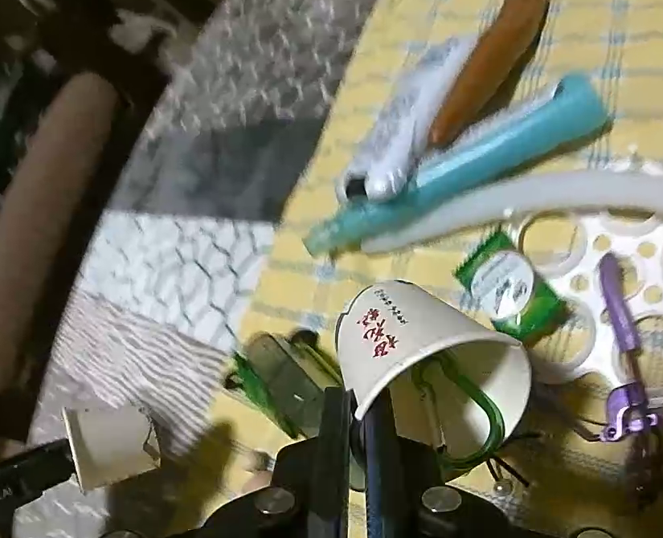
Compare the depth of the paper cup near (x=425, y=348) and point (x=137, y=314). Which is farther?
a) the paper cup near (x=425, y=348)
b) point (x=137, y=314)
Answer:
b
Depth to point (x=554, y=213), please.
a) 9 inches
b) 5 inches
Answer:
a
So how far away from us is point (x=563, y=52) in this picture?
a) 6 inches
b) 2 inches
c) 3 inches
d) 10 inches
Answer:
d
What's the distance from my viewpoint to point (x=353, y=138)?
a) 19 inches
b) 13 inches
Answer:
b
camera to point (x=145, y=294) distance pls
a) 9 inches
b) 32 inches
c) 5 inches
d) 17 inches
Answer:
d
